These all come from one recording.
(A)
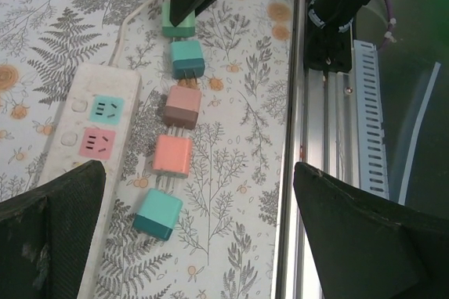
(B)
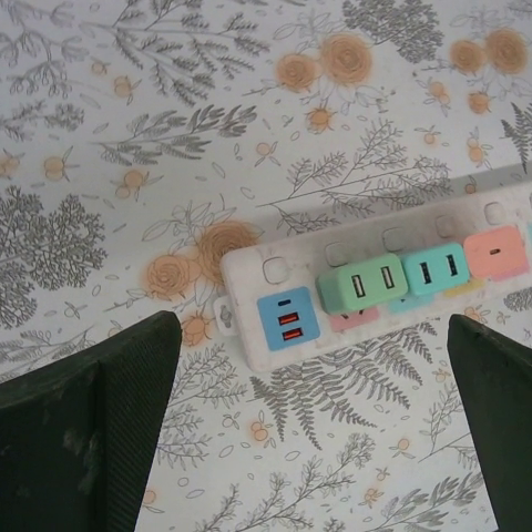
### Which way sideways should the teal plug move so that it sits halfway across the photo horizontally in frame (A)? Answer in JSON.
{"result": "right"}

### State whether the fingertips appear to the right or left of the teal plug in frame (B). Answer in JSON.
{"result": "left"}

